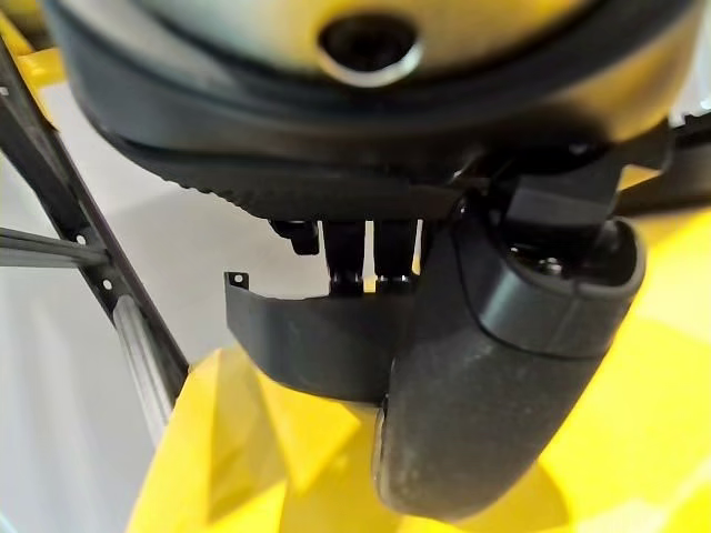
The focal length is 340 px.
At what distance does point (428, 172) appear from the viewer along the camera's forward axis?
61mm

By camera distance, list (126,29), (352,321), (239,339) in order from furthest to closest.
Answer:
(239,339) → (352,321) → (126,29)

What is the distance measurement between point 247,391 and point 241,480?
5.0 centimetres

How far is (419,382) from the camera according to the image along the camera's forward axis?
7.1 cm

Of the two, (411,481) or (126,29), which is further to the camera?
(411,481)

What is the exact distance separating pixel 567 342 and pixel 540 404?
15 mm

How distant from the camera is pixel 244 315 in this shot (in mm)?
103

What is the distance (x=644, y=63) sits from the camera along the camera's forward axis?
0.146 ft

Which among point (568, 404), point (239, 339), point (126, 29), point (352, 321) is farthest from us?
point (239, 339)

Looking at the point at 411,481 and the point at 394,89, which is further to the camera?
the point at 411,481

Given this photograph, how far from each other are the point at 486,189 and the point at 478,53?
0.024 metres

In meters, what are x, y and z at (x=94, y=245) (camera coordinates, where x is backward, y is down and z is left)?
(-0.509, -0.052, 0.417)

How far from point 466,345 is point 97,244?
2.051 ft

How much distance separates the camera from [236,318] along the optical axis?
11.0 centimetres

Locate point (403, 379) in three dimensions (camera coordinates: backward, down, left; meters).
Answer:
(-0.075, 0.022, -0.007)

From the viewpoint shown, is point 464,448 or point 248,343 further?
point 248,343

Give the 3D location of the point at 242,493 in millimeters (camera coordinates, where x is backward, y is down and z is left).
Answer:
(-127, 81, 48)

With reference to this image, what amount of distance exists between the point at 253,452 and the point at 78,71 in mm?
137

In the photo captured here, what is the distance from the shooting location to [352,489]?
124 millimetres

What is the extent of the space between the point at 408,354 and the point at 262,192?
46 mm

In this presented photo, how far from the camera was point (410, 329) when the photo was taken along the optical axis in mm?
74

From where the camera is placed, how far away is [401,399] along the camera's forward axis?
75mm

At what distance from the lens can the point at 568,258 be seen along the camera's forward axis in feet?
0.197
